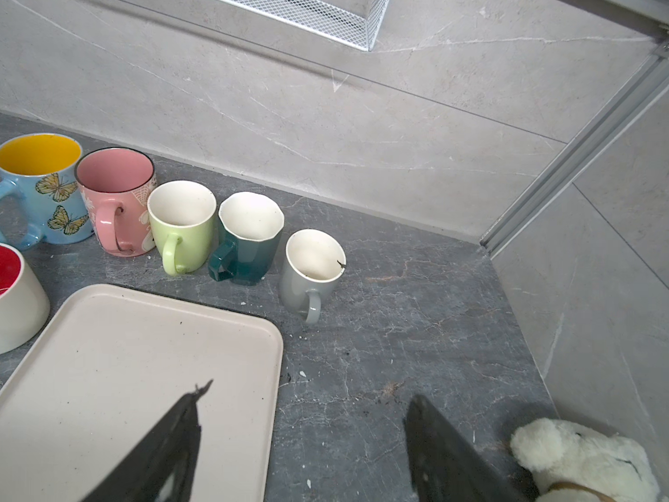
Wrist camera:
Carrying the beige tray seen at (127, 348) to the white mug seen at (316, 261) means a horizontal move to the right in the frame.
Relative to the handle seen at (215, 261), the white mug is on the right in the image.
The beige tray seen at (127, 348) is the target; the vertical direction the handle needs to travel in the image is down.
